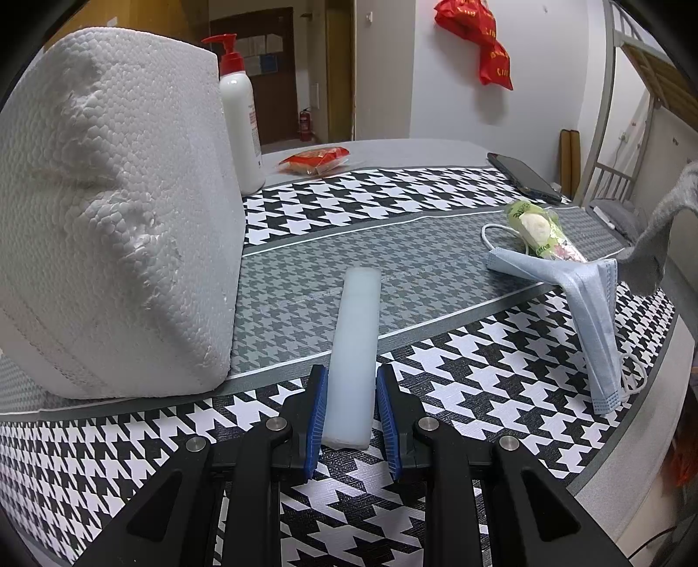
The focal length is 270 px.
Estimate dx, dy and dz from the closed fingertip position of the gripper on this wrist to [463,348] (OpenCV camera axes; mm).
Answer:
(63, -9, 10)

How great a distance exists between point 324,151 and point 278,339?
0.847 ft

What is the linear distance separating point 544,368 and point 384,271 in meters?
0.124

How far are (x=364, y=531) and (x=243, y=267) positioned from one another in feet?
0.602

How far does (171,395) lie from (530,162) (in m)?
2.139

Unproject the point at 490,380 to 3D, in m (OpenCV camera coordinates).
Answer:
(0.074, 0.041, 0.127)

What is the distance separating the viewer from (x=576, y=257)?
0.513 ft

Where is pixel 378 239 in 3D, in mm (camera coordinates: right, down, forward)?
(21, -51, 209)

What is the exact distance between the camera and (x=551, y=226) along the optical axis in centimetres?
17.3

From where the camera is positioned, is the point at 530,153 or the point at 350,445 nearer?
the point at 350,445

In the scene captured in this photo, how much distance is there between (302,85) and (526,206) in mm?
3758

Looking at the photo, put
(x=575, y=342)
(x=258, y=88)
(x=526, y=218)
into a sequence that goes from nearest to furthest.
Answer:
(x=575, y=342) < (x=526, y=218) < (x=258, y=88)

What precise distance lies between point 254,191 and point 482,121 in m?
1.484

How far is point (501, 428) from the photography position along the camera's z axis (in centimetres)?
10.8

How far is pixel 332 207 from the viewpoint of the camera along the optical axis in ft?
0.803

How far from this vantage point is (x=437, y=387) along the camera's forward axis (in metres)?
0.126

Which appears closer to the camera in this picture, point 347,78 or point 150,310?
point 150,310

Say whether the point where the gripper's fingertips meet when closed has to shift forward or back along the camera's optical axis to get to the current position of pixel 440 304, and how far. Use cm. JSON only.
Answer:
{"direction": "forward", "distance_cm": 3.2}

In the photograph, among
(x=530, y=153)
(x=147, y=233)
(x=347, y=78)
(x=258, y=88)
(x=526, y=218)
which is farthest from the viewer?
(x=258, y=88)

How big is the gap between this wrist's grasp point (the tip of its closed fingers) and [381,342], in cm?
2.6

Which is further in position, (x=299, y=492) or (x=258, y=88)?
(x=258, y=88)

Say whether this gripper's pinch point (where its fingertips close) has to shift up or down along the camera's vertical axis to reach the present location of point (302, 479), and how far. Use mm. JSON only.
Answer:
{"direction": "down", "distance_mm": 17}

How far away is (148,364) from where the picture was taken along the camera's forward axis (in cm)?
9.2

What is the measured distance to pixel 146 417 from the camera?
0.356ft

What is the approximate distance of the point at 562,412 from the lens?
108mm

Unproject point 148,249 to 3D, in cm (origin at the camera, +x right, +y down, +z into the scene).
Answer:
(-6.3, -1.7, 6.5)

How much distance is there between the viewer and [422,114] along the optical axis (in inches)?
40.82
